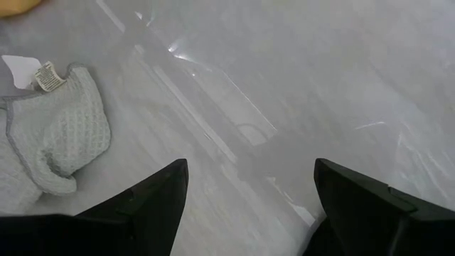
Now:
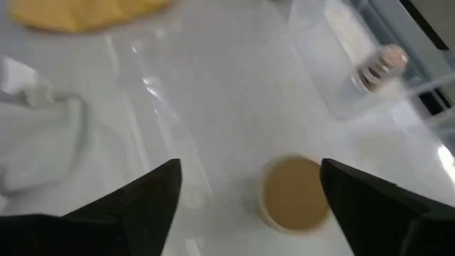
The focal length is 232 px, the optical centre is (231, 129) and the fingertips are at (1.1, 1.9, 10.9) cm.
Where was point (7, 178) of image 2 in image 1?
[57, 159]
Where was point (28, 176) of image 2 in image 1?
[75, 154]
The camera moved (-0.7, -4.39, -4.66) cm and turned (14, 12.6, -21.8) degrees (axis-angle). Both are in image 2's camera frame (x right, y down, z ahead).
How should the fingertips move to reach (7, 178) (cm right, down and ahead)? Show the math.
Match in image 1: (57, 159)
Lens distortion: small
Without the rotation = (57, 159) rotated by (-14, -12.6, 21.8) degrees = (-57, 134)
Disparity in x = -57 - 7 = -64 px
Pixels from centre = -57 - 231 = -288 px
Depth = (focal length * move right - pixels from centre * move ahead) / disparity = (232 * (-0.7) - (-288) * (-4.66)) / (-64) = (-162.4 - 1342.08) / (-64) = -1504.48 / (-64) = 23.5 cm
Right of the camera: about -23.0 cm
Down from the camera: about 5.0 cm
From the fingertips = (right, down, depth) - fingertips = (-23.0, 5.0, 23.5) - (1.1, 1.9, 10.9) = (-24.1, 3.1, 12.6) cm
Would closing now pinch that exact spot? no
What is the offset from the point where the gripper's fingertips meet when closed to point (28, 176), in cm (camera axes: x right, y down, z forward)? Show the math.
Match in image 1: (75, 154)
Lens distortion: small
Without the rotation = (75, 154) rotated by (-14, -12.6, 21.8) degrees = (-28, 137)
Disparity in x = -28 - 28 = -56 px
Pixels from centre = -28 - 231 = -259 px
Depth = (focal length * move right - pixels from centre * move ahead) / disparity = (232 * (-0.7) - (-259) * (-4.66)) / (-56) = (-162.4 - 1206.94) / (-56) = -1369.34 / (-56) = 24.5 cm
Right of the camera: about -21.8 cm
Down from the camera: about 5.1 cm
From the fingertips = (right, down, depth) - fingertips = (-21.8, 5.1, 24.5) - (1.1, 1.9, 10.9) = (-22.9, 3.2, 13.6) cm
Would closing now pinch that exact spot? no
